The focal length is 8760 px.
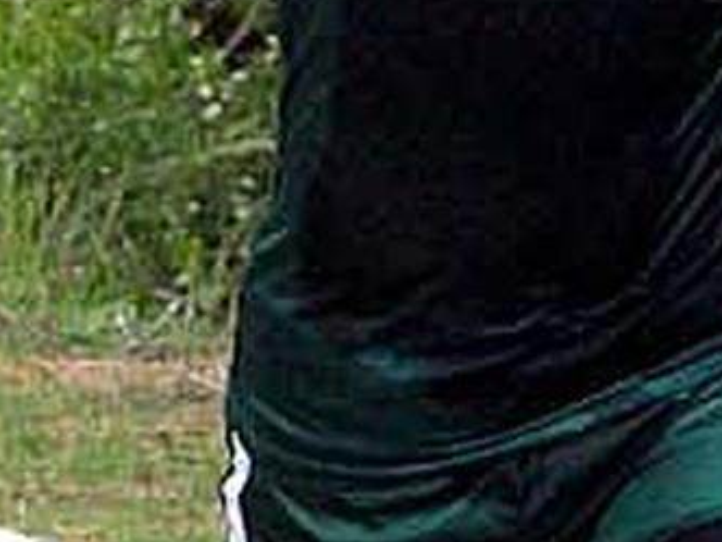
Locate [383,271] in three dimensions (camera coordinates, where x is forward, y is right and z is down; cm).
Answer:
(803, 2, 0)

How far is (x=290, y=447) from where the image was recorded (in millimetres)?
8252

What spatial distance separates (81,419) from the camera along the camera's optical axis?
20.3m

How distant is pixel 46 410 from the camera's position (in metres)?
20.5

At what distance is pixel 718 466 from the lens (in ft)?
25.9

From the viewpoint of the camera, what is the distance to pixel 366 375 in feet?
26.5

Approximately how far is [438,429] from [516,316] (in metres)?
0.14

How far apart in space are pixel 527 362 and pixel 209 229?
15734 millimetres

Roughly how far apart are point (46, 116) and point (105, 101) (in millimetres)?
168

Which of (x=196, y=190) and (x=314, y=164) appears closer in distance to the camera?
(x=314, y=164)

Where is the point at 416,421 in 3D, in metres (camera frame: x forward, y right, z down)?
(8.04, 0.05, 0.14)

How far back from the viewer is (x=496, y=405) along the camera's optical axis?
7.99 meters

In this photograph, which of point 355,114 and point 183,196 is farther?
point 183,196

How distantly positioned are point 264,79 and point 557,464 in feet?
54.0

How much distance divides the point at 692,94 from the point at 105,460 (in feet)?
37.6

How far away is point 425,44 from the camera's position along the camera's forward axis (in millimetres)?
7897

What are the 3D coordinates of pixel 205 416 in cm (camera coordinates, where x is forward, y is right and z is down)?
(2039, -36, 34)

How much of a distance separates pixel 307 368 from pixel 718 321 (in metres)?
0.41

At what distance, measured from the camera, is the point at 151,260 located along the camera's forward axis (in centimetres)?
2357

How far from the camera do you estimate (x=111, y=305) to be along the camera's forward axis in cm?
2297
